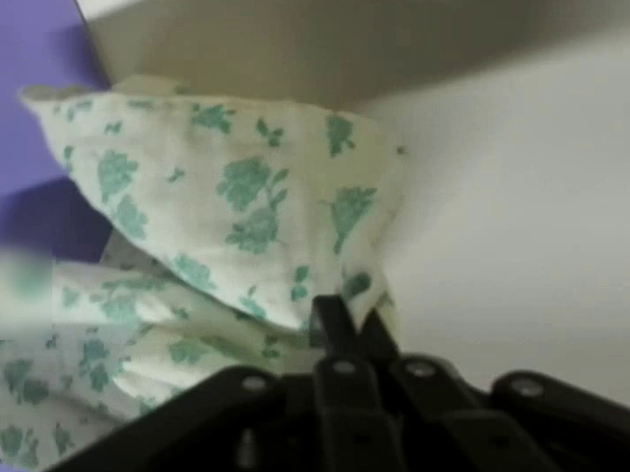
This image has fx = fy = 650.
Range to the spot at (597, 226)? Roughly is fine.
Maybe 30 centimeters.
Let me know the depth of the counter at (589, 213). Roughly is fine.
29 centimeters.
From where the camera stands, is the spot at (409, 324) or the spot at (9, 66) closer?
It looks like the spot at (9, 66) is nearer.
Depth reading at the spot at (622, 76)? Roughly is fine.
It's roughly 27 centimeters from the lens.
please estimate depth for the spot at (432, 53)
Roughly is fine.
Roughly 25 centimeters.
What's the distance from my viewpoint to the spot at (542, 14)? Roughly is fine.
Around 25 centimeters.
